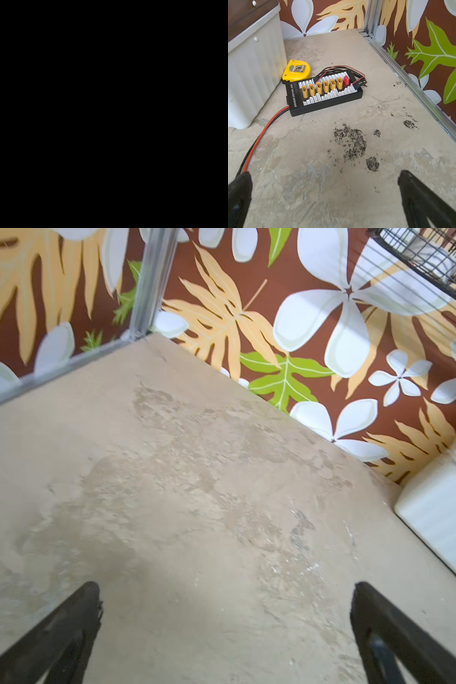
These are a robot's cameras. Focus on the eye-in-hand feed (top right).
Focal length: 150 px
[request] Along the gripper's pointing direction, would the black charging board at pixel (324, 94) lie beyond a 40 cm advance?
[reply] No.
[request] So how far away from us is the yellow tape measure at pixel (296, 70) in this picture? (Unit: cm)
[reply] 30.8 cm.
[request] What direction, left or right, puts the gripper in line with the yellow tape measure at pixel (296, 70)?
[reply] Left.
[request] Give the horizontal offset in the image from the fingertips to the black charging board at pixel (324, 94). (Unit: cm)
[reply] Right 0.2 cm.
